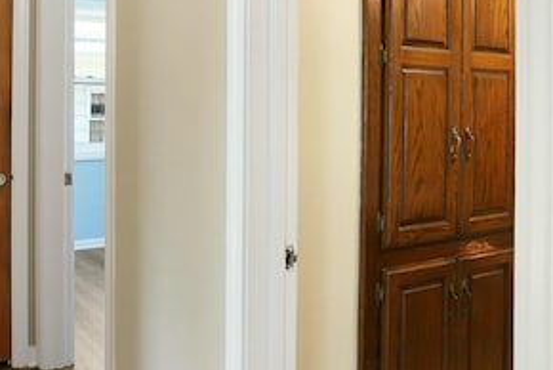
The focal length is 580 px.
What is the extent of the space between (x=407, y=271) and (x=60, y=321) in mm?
1847

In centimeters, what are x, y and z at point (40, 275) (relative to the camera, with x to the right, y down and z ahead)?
(-125, 48, 296)

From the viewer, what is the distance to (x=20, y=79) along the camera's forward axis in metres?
2.83

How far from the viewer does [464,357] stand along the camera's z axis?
8.02ft

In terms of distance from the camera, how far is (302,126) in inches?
76.2

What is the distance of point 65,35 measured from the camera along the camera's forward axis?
2.87 m

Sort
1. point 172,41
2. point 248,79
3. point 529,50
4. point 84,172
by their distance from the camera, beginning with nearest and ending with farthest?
point 529,50
point 248,79
point 172,41
point 84,172

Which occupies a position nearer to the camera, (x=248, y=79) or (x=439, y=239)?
(x=248, y=79)

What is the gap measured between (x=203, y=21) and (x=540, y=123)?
100 cm

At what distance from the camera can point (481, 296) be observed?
98.2 inches

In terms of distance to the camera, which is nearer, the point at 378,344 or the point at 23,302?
the point at 378,344

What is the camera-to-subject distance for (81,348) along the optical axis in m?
3.35

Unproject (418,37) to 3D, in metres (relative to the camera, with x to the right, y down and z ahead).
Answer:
(0.49, -0.53, 2.14)

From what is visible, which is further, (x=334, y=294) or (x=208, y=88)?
(x=334, y=294)

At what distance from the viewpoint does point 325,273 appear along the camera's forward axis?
205cm

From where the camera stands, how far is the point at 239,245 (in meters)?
1.51

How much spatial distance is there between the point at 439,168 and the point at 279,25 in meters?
1.03

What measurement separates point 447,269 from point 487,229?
27cm

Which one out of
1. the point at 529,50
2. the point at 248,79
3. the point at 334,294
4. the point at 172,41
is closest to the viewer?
the point at 529,50

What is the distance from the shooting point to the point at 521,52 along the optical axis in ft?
2.94

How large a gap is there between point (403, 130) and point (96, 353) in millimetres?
2169

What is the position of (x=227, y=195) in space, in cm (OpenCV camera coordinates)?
(-13, 2, 155)

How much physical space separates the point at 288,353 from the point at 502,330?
4.22 ft
